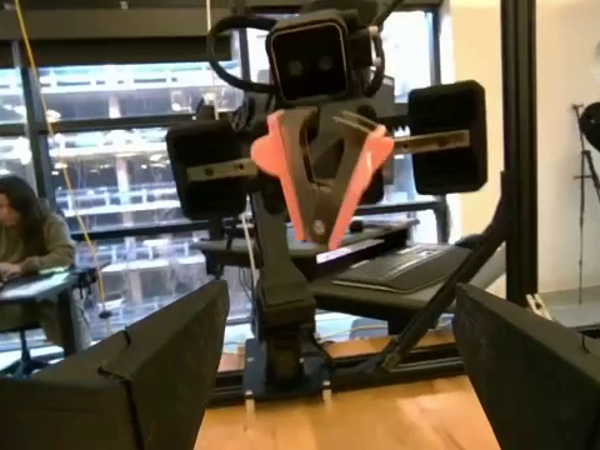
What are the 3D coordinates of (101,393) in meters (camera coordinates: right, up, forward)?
(-0.026, -0.022, 0.052)

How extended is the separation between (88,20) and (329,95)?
334.9 cm

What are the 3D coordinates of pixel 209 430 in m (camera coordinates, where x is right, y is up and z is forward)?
(-0.115, -0.261, 0.509)

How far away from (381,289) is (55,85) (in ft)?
10.42

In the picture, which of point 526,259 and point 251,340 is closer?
point 526,259

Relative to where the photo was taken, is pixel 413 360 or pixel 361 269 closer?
pixel 413 360

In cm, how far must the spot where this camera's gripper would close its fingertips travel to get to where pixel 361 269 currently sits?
86.3

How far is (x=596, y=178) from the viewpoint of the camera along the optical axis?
3270mm

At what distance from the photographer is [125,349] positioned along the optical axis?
67 mm

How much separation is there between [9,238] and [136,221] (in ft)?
3.39

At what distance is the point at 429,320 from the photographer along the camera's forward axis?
58.4 centimetres

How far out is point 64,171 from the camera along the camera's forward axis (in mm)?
3053

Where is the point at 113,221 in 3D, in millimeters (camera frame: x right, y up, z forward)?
(-1450, 24, 3130)

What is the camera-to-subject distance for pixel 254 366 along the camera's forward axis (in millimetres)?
617

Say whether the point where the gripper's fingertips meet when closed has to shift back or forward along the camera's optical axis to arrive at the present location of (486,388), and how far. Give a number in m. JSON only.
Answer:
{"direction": "back", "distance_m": 0.021}

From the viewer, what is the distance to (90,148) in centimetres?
308.3

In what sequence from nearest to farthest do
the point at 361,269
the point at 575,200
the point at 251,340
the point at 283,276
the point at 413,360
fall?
the point at 283,276 < the point at 413,360 < the point at 251,340 < the point at 361,269 < the point at 575,200

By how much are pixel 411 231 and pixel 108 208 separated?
258.8cm

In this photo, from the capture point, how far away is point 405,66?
3.31 metres

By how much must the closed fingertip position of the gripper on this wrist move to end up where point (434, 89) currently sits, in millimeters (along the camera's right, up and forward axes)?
(65, 96, 118)

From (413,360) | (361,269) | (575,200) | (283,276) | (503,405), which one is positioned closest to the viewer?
(503,405)

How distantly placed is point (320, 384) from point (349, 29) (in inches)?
18.35

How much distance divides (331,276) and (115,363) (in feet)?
2.94

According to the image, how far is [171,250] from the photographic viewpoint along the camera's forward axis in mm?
3216

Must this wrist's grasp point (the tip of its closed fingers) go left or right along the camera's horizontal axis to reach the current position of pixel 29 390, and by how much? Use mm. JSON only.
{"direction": "left", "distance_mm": 37}

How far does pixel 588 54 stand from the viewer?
115.83 inches

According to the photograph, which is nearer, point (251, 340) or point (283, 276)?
point (283, 276)
